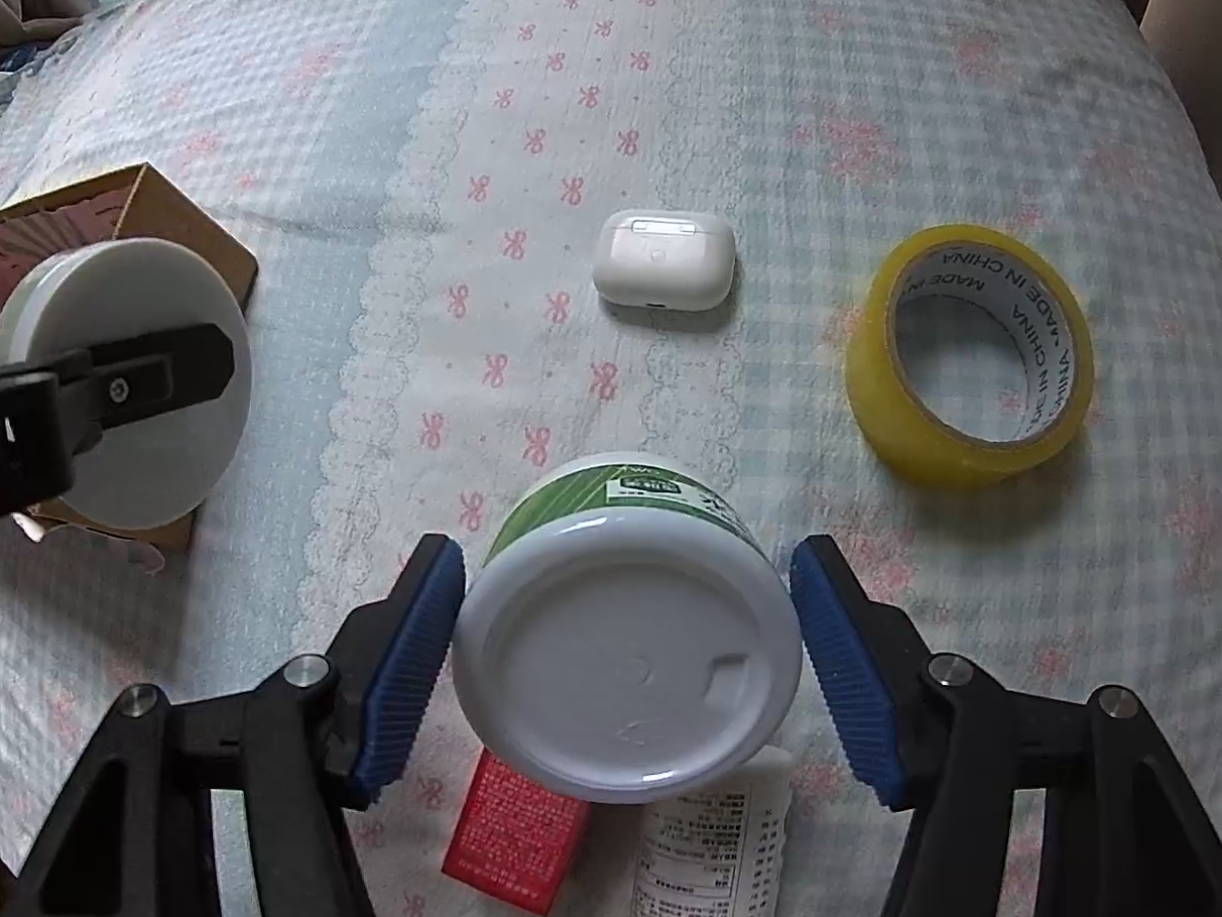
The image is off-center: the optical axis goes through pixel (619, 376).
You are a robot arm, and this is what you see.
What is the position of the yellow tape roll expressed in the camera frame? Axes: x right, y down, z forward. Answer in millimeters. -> 143, -13, 224
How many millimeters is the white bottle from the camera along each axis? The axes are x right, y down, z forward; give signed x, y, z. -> 26, 147, 141
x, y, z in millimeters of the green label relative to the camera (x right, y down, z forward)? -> 1, 42, 91
